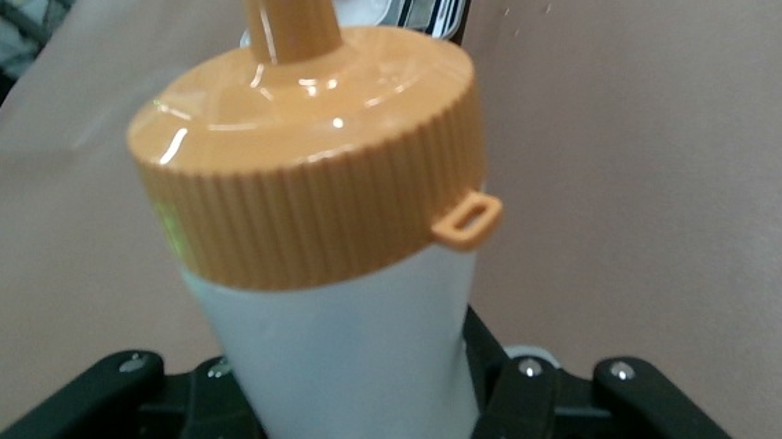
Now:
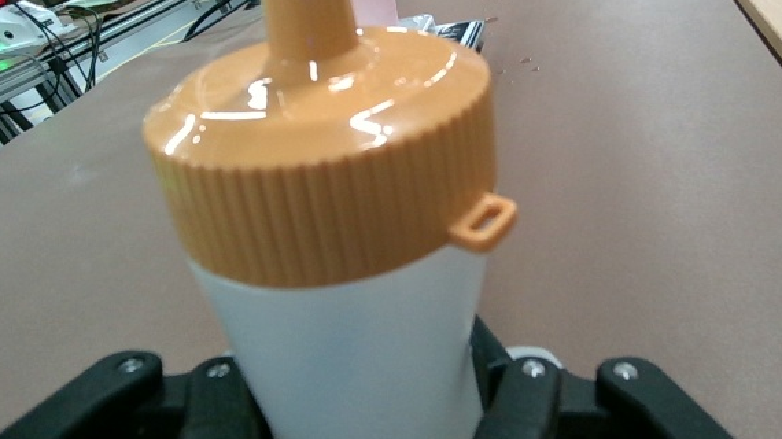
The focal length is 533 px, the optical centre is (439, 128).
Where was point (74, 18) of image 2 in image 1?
out of view
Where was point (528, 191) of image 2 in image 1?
[534, 241]
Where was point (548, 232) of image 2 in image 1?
[554, 316]
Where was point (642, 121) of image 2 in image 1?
[676, 125]
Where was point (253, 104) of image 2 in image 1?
moved
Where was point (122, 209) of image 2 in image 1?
[123, 217]
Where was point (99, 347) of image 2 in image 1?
hidden
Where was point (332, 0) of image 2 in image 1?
moved
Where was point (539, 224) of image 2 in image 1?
[545, 301]
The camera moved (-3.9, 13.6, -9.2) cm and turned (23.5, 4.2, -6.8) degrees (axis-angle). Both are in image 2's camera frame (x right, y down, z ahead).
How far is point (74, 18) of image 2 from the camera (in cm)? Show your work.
In image 1: out of view, so can't triangulate
Depth by eye ≈ 161.9 cm
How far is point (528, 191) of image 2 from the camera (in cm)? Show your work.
In image 1: (534, 241)
Lens distortion: small
With the camera's turn undone = (534, 241) rotated by (-23.5, -4.2, 6.8) degrees = (477, 516)
Shift in y = 516 - 191 = 325 px
Pixels from centre = 516 - 128 = 388 px
Depth = (focal length * move down - pixels from centre * move ahead) / shift = (533 * 13.6 - 388 * (-9.2)) / 325 = (7248.8 - (-3569.6)) / 325 = 10818.4 / 325 = 33.3 cm
